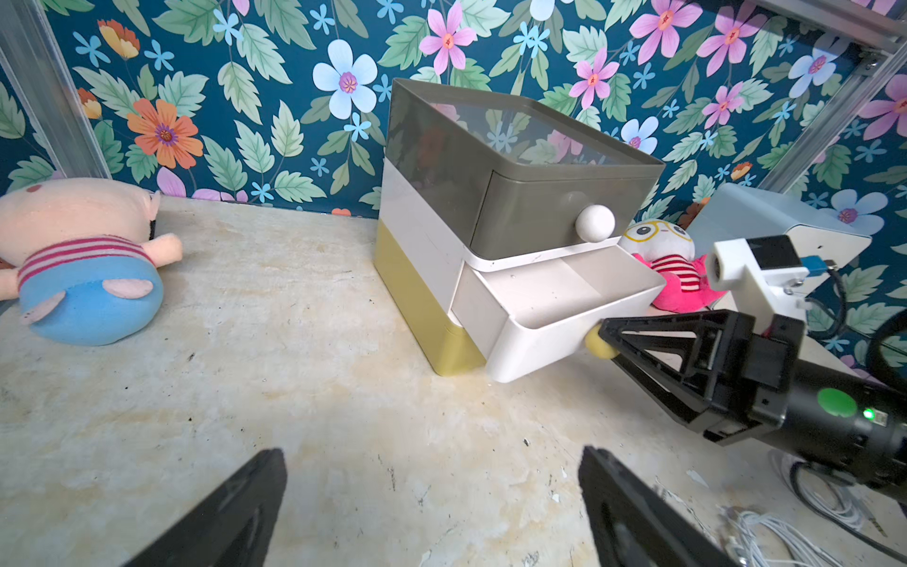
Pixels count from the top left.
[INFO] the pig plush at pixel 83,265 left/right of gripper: left
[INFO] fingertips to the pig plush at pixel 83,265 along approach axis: 17.3cm
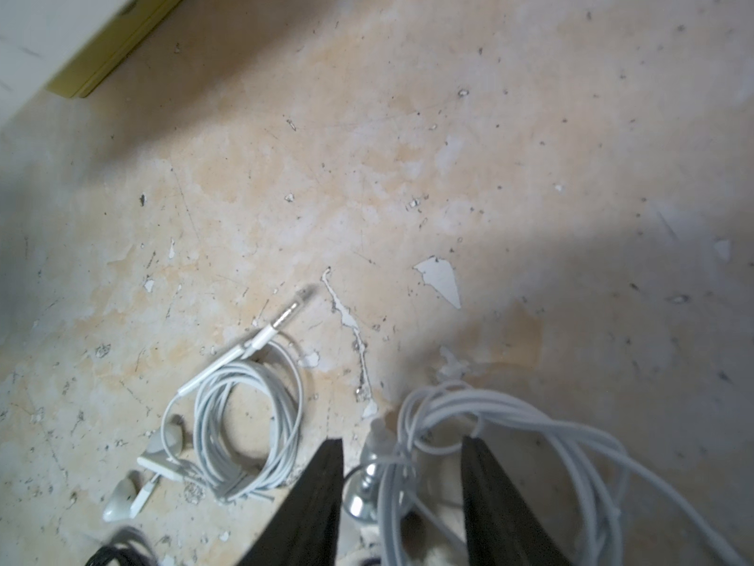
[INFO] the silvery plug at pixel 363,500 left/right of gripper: left
